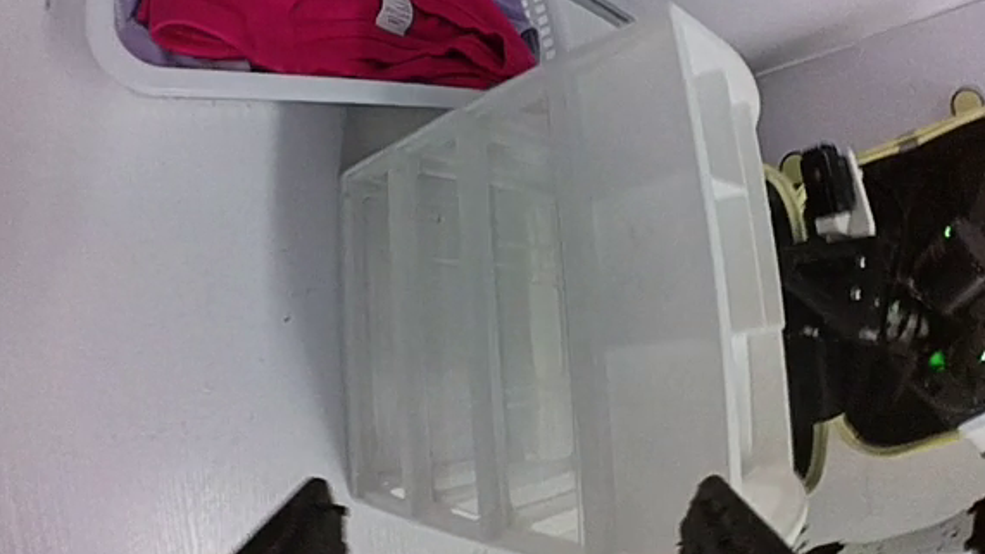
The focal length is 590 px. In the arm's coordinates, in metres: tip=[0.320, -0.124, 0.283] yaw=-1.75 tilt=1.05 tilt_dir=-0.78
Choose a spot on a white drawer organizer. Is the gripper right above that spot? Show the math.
White drawer organizer: at (563, 313)
Going straight down, the gripper lands at: (168, 421)
Gap right in the image ~ 0.107 m
Gap up in the image ~ 0.060 m
Image right, in the arm's axes = (cos(yaw), sin(yaw)) = (cos(-1.75), sin(-1.75)) = (-0.178, -0.984)
Image up, in the arm's axes = (-sin(yaw), cos(yaw)) = (0.984, -0.178)
Move = gap right * image right + gap up * image up = 0.107 * (-0.178, -0.984) + 0.060 * (0.984, -0.178) = (0.040, -0.116) m
New position = tip + move = (0.320, -0.124) + (0.040, -0.116) = (0.360, -0.240) m
Distance to move = sqrt(0.040**2 + (-0.116)**2) = 0.123 m
Lined up (within 0.02 m)? 0.123 >= 0.02, so no
